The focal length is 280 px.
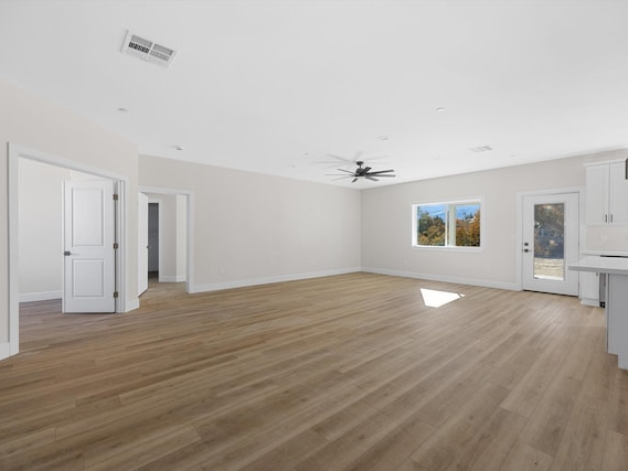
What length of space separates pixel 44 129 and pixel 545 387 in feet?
19.1

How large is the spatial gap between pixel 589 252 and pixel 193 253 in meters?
7.75

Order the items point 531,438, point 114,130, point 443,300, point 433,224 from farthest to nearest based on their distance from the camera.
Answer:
point 433,224 > point 443,300 > point 114,130 > point 531,438

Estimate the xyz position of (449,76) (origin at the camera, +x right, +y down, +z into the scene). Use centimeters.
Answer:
(137, -160, 276)

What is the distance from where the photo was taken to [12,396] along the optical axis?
233cm

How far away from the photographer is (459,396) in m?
2.16

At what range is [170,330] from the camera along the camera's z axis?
3846 mm

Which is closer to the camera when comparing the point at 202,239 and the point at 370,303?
the point at 370,303

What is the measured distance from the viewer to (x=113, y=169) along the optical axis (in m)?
4.57

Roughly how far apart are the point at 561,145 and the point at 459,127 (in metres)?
2.28

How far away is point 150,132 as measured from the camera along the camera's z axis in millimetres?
4523

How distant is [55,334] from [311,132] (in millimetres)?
4426

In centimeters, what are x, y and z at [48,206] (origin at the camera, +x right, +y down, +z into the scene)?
(-531, -57, 582)

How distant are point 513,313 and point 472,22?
419 centimetres

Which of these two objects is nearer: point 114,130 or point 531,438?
point 531,438

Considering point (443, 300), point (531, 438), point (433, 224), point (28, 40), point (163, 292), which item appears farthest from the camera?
point (433, 224)

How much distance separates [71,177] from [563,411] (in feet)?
25.2

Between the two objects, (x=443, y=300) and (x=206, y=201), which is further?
(x=206, y=201)

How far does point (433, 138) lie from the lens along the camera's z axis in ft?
14.9

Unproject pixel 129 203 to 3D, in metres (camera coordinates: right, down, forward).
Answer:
(-3.13, -0.55, 4.91)

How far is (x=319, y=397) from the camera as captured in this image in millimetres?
2189

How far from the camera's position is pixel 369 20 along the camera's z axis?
2.07 m

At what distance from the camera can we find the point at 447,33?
85.5 inches
